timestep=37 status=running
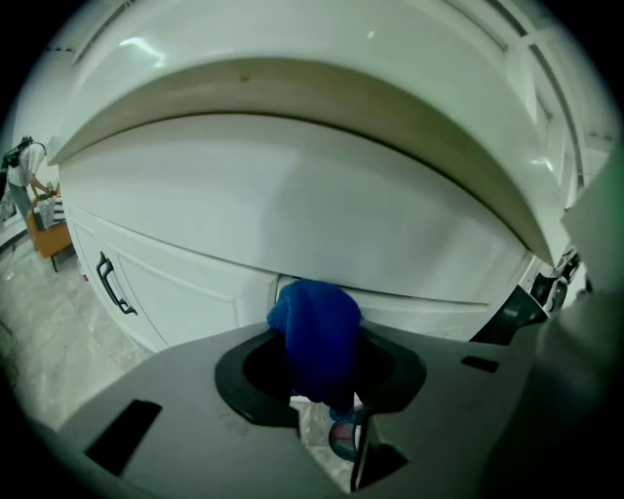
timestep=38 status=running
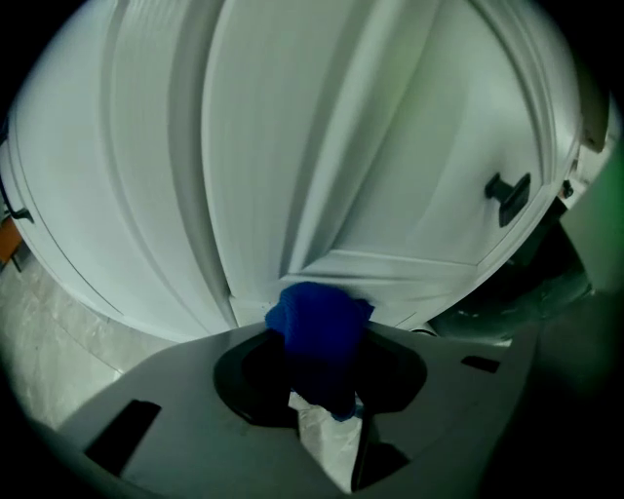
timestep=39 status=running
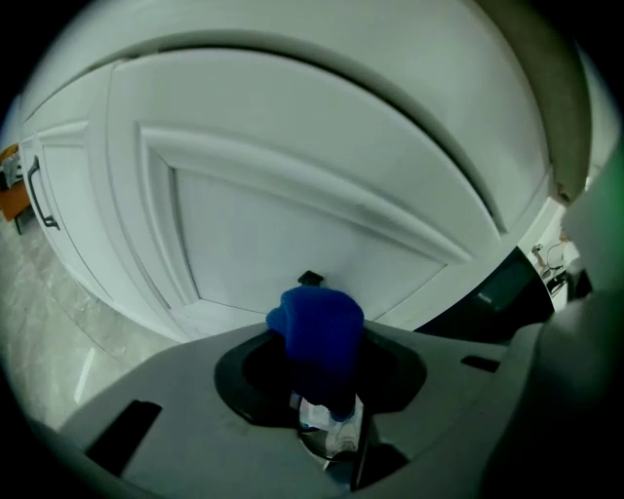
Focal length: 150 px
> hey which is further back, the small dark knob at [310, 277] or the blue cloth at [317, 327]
the small dark knob
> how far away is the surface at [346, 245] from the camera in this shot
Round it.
approximately 8 cm
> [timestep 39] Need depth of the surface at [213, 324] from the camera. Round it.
approximately 16 cm
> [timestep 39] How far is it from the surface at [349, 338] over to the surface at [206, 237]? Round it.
approximately 10 cm
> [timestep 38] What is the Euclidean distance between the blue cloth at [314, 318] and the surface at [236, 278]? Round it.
approximately 5 cm
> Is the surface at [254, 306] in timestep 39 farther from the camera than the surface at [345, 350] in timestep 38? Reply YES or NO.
YES
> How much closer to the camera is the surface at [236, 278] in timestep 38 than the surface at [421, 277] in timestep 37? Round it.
2 cm
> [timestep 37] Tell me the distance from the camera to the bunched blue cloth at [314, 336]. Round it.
approximately 7 cm
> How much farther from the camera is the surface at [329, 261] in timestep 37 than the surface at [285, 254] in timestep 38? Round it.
3 cm
